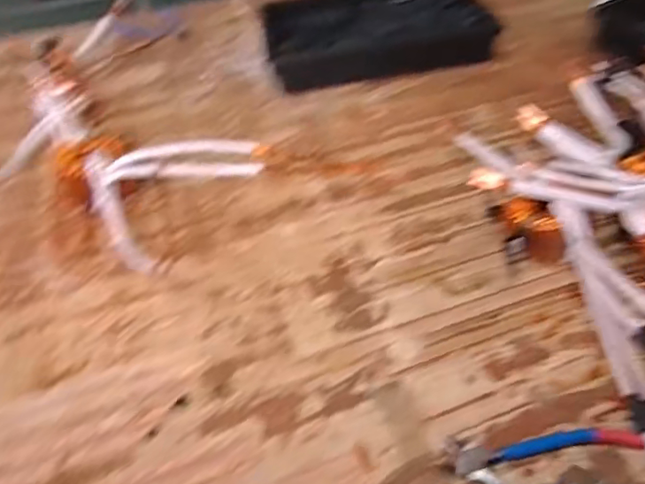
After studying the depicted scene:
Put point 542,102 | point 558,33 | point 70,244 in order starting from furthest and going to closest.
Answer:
point 558,33, point 542,102, point 70,244

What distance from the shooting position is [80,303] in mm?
573

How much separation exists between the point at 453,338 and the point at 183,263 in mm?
291

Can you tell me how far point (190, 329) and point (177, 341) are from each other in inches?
0.62

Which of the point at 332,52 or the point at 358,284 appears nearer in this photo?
the point at 358,284

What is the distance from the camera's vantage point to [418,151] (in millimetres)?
667

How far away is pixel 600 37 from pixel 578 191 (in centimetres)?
47.9

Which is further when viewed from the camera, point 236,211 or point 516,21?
point 516,21

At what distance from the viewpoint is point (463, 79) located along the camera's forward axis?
2.593ft

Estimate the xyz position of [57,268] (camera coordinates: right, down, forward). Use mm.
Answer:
(-276, 27, 616)

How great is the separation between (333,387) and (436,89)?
504mm

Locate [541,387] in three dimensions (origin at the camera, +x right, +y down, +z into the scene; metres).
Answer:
(0.180, 0.119, 0.418)

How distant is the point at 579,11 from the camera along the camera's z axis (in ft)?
2.871

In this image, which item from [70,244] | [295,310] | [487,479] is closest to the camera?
[487,479]

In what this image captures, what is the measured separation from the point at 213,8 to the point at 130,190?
1.981 ft

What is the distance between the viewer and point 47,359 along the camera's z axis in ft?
1.735

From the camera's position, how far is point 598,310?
0.439 metres

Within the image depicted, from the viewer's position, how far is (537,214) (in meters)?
0.480

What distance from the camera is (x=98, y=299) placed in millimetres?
571

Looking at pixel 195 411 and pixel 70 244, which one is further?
pixel 70 244

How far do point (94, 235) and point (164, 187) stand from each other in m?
0.097

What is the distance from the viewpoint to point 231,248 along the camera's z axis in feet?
1.957

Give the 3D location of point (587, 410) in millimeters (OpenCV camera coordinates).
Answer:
(208, 131, 396)
